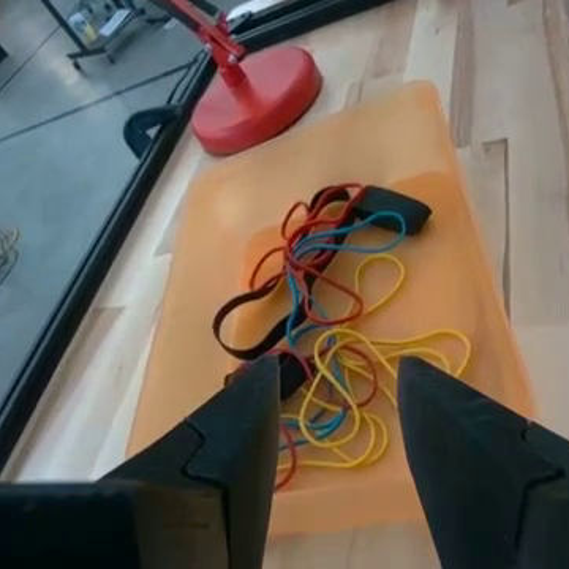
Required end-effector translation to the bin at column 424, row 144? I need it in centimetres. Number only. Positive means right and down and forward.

[+8.8, -2.6, +30.7]

